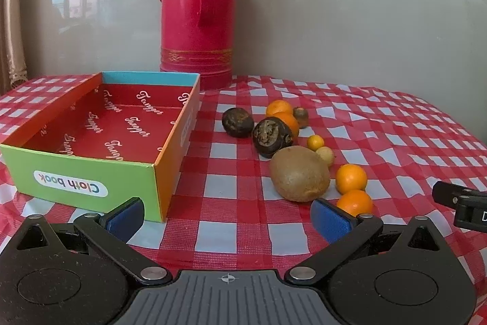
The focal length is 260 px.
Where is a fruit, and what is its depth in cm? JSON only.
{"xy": [300, 177], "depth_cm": 20.3}
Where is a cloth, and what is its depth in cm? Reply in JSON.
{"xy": [229, 219], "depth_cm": 19.9}
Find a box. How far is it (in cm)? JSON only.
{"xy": [112, 140], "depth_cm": 28.6}
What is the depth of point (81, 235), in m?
0.078
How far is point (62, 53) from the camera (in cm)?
56.1
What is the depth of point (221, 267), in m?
0.156
